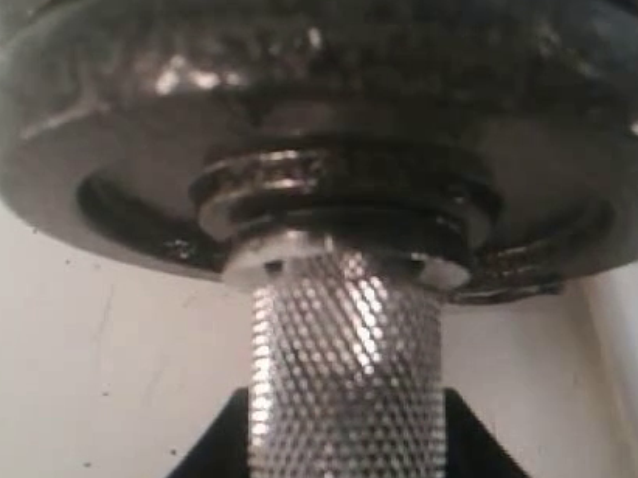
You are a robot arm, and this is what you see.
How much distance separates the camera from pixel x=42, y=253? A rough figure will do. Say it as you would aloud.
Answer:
one hundred sixty-one millimetres
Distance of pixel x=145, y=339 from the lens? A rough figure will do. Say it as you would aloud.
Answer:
one hundred fifty-nine millimetres
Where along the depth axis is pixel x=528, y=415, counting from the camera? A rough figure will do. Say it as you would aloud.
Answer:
one hundred sixty-one millimetres
